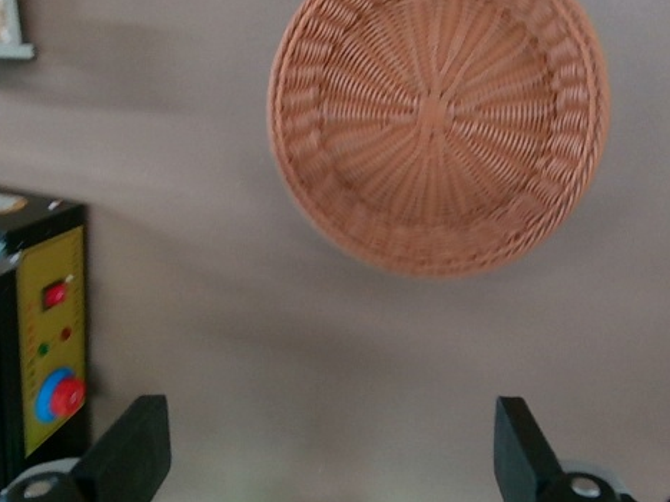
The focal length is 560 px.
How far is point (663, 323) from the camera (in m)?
0.557
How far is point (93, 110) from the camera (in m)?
0.579
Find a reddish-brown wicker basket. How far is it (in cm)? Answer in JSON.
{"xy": [438, 87], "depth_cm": 51.9}
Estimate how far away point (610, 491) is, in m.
0.104
